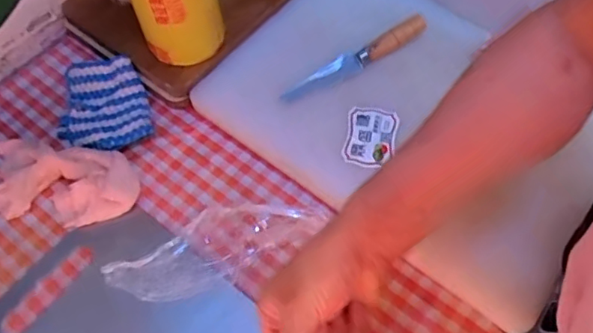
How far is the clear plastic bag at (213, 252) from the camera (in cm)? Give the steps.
Edges: (100, 273), (327, 220)
True size ~ 24.0 cm
Size in the image = sqrt((327 - 100)**2 + (273 - 220)**2) = 233 px
Focal length ~ 570 px
Distance = focal length * true size / size in the image = 570 * 24.0 / 233 = 58.7 cm
